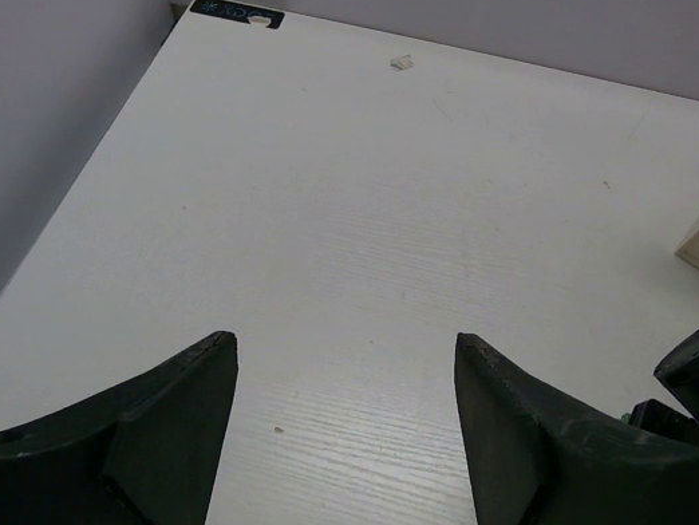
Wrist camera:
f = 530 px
> what is distance of the spot at <393, 72> to the camera
In centimetres, please.
60.9 cm.
> The spot at <512, 488> and the spot at <600, 141>: how much farther off is the second one? In centimetres, please.
48.5 cm.
> distance camera the spot at <356, 27>
In centimetres, please.
64.9 cm.
> Can you tell how far the spot at <620, 38> is from the camera? In centimetres, please.
58.6 cm.
